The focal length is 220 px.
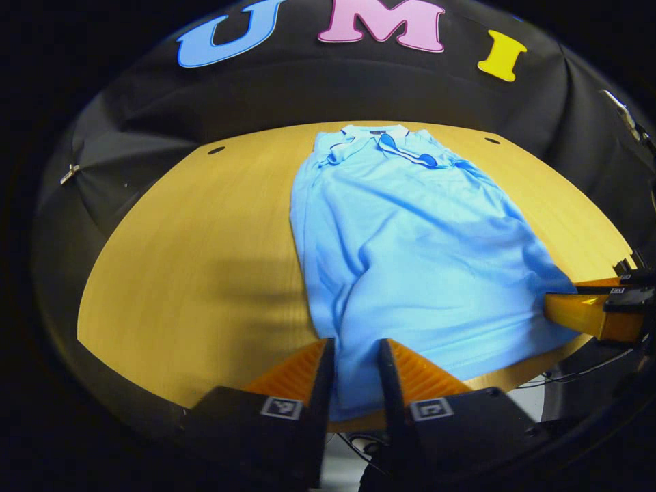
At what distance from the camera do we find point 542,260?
0.467 ft

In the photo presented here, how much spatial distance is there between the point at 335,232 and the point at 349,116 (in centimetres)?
54.9

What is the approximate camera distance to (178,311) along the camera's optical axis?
172 mm

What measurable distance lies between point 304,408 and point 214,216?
0.284 m

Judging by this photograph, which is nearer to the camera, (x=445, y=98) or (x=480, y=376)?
(x=480, y=376)

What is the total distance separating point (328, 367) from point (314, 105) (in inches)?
27.06

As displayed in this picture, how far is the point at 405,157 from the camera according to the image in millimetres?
329

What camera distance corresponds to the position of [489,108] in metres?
0.437

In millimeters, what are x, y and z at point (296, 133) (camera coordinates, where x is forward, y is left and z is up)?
(516, 96, 342)

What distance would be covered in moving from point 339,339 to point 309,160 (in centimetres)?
31.7

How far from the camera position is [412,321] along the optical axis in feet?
0.469

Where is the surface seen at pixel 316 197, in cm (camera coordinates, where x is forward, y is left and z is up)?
(27.3, 1.6, 7.0)

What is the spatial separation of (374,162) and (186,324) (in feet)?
1.176

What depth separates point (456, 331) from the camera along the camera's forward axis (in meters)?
0.130

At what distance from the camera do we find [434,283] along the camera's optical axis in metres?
0.164

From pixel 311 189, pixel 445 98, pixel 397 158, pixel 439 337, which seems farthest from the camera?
pixel 445 98

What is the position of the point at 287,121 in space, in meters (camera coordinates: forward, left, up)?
(0.571, 0.141, 0.434)

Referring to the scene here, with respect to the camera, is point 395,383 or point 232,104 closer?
point 395,383

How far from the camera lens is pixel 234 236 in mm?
239

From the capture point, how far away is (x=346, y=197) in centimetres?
26.6

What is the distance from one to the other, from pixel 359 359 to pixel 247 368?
3.37 inches

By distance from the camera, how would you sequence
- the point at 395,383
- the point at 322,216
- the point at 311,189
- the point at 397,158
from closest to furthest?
the point at 395,383 < the point at 322,216 < the point at 311,189 < the point at 397,158

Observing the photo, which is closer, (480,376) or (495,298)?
(480,376)
